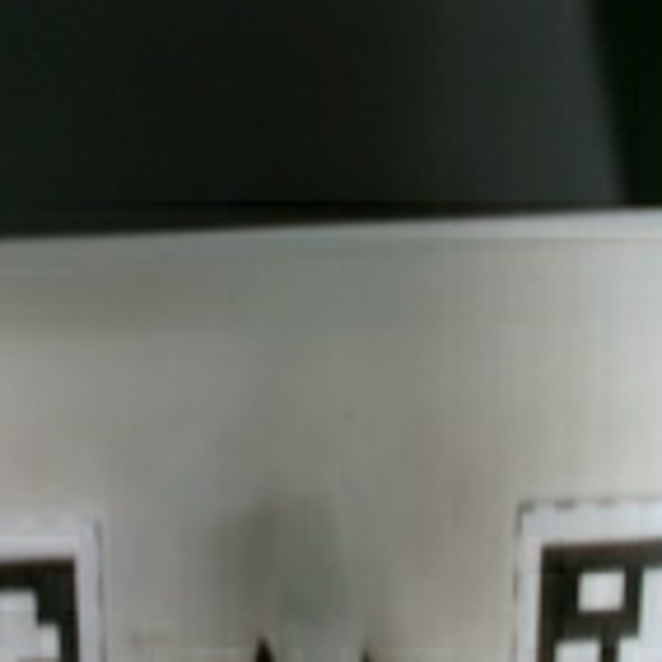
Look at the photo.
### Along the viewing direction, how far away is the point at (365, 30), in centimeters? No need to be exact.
Approximately 14 centimeters.

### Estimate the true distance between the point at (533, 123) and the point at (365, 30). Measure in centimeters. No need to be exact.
Approximately 3 centimeters.

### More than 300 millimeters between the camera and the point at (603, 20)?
No.

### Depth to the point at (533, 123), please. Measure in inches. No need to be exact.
Approximately 6 inches.

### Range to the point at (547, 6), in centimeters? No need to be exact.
Approximately 14 centimeters.

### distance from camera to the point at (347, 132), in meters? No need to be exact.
Approximately 0.14 meters.

